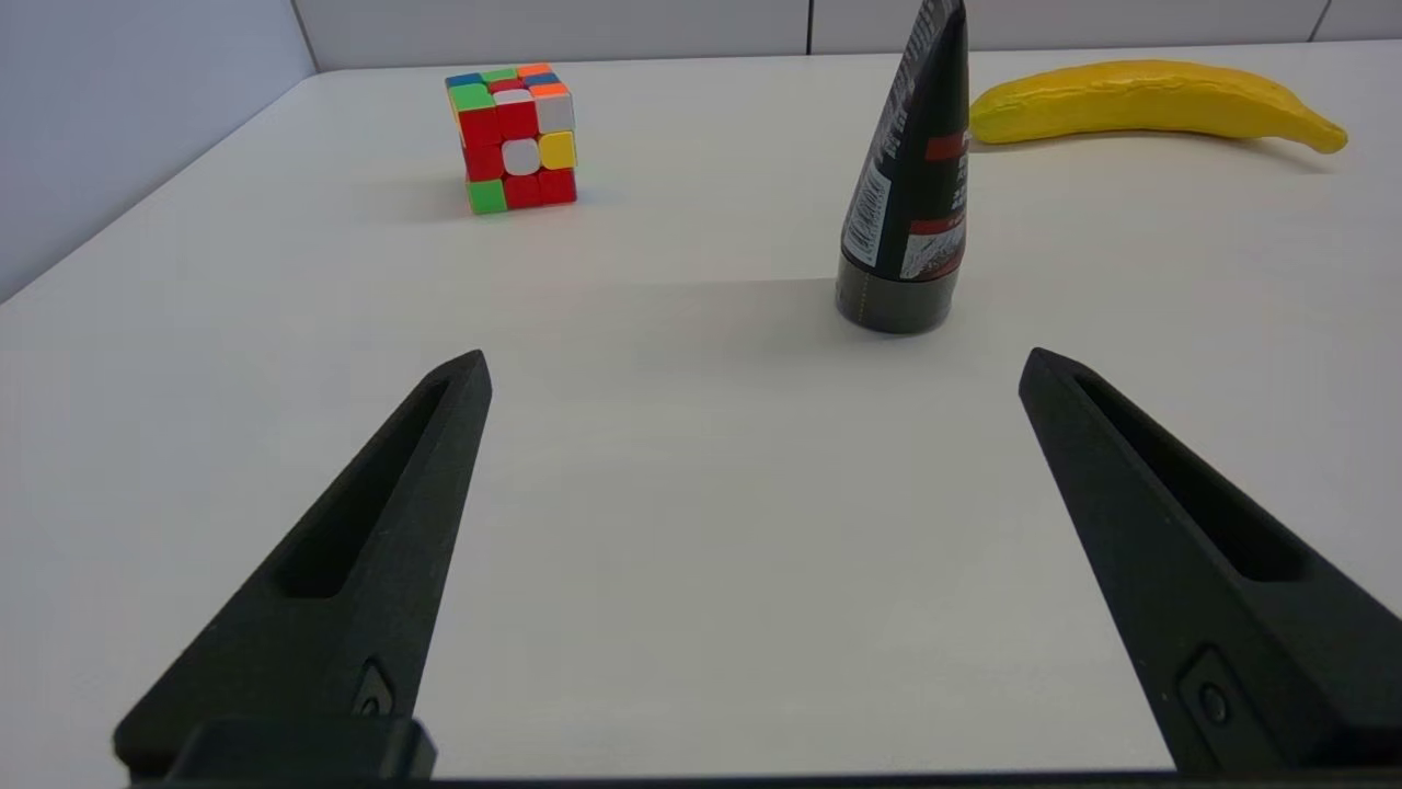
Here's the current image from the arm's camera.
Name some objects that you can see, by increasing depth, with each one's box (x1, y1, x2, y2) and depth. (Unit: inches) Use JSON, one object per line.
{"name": "black tube", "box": [837, 0, 968, 333], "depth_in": 10.0}
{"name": "colorful rubik's cube", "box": [446, 64, 576, 214], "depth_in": 13.7}
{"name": "yellow banana", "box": [969, 60, 1347, 153], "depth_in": 16.1}

